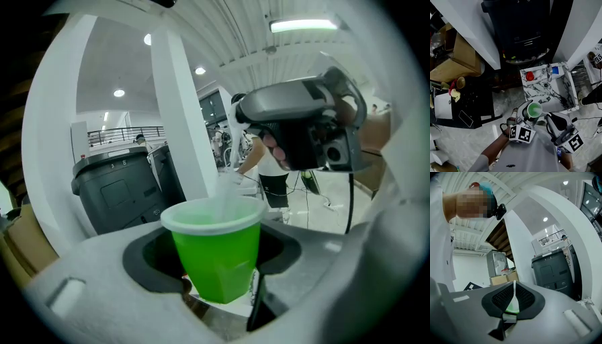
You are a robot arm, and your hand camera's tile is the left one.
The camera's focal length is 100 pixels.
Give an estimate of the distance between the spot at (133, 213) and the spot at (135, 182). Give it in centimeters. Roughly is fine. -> About 20 centimeters.
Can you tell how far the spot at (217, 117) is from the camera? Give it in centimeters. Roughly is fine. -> About 452 centimeters.
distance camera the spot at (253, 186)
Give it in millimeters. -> About 787 millimeters.
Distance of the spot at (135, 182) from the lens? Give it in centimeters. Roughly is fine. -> About 56 centimeters.
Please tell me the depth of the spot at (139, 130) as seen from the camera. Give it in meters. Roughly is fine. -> About 4.20 meters.
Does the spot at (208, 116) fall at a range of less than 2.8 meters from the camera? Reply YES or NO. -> NO.
